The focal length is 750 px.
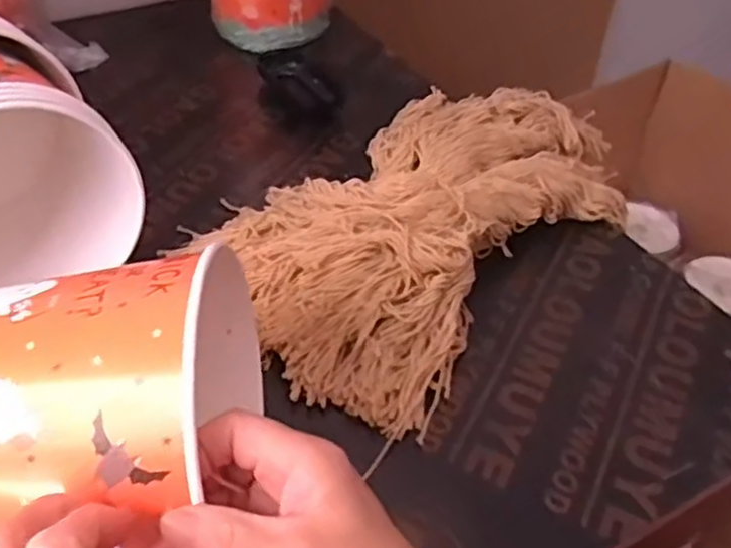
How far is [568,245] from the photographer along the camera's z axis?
609 mm

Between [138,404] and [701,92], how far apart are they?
41.19 inches

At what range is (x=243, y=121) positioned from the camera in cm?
71.7

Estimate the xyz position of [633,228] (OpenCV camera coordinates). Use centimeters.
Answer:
(44.0, -7.5, 125.3)

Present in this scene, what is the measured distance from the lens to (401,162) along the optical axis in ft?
2.006

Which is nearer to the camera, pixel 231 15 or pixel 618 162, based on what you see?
pixel 231 15

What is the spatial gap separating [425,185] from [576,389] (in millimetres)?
181

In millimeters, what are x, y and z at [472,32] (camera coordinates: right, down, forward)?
(233, -529, 1646)

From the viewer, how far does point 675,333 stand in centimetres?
54.7

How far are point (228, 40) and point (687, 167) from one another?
807 millimetres

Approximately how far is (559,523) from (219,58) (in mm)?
602

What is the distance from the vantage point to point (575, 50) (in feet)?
4.977

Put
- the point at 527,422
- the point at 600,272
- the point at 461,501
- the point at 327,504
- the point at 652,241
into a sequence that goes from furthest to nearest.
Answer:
the point at 652,241
the point at 600,272
the point at 527,422
the point at 461,501
the point at 327,504

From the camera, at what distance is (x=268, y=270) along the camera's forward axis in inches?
20.37

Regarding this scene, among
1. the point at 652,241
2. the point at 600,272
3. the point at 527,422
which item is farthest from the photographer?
the point at 652,241

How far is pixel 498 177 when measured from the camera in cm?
57.9

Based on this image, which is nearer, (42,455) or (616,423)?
(42,455)

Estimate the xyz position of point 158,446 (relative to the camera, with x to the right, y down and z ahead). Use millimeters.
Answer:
(-86, 71, 305)

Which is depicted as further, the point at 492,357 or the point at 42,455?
the point at 492,357

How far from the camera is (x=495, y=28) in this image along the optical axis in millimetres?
1607

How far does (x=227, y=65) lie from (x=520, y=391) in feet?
1.629

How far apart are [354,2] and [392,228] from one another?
4.434 ft

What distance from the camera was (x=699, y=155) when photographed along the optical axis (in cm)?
121.2
